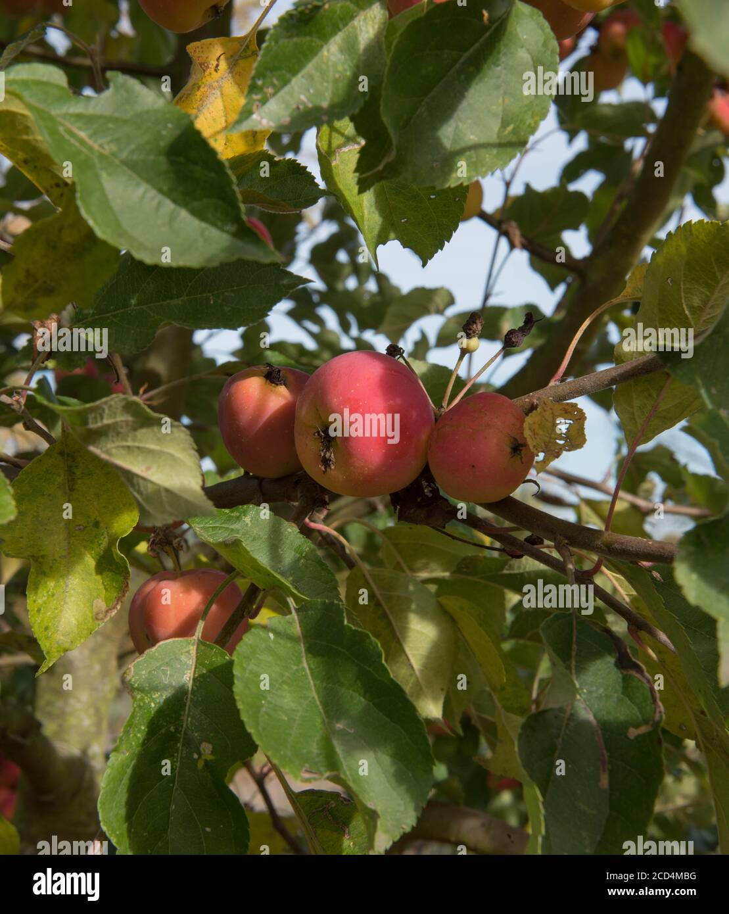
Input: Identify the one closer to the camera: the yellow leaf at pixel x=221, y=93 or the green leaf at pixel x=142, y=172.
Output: The green leaf
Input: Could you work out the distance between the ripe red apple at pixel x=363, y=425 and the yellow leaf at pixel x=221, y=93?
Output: 11.4 cm
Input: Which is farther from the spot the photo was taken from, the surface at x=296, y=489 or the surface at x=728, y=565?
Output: The surface at x=296, y=489
